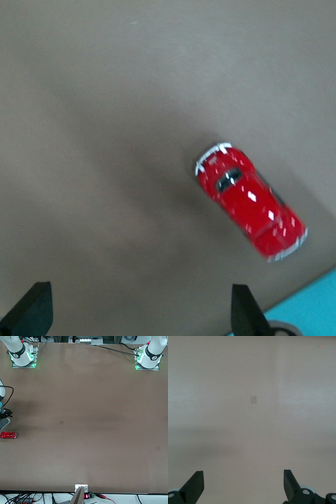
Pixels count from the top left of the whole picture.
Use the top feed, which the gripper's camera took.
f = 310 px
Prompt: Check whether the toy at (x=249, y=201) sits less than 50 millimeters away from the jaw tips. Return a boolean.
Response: false

